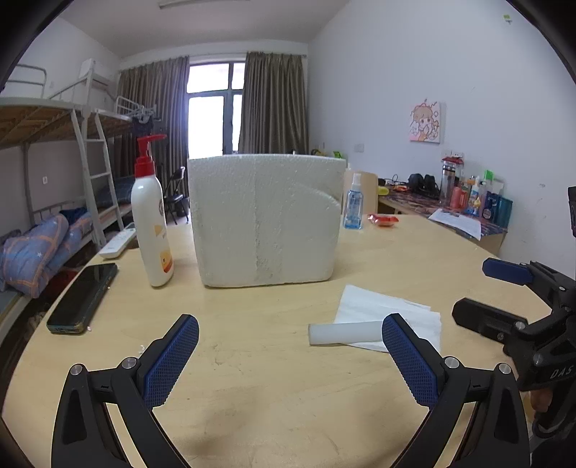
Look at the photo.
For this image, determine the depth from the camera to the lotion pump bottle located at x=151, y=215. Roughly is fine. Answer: 232 mm
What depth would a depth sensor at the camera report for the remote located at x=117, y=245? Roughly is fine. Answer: 342 mm
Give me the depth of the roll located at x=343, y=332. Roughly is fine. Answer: 199 mm
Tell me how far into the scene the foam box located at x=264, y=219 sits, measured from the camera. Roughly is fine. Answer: 245 mm
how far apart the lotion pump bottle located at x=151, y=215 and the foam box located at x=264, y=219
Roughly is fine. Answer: 143 mm
